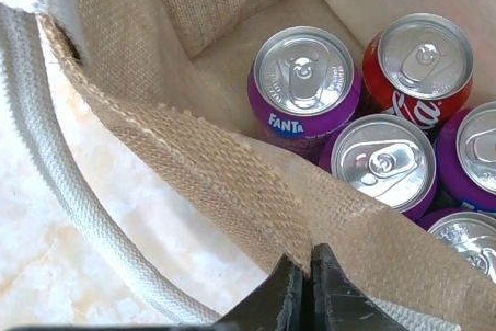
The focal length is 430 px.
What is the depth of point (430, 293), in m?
0.14
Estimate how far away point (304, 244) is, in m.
0.12
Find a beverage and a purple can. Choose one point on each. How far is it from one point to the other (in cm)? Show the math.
Beverage: pixel (495, 147), depth ≈ 22.4 cm
Purple can: pixel (303, 78), depth ≈ 23.1 cm
Difference in the image plane ≈ 10.8 cm
Depth difference = 23.1 - 22.4 = 0.7 cm
Straight-line distance = √(difference in the image plane² + depth difference²) = √(10.8² + 0.7²) = 10.8 cm
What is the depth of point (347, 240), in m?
0.15
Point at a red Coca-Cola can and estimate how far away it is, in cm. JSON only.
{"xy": [417, 65], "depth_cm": 23.2}
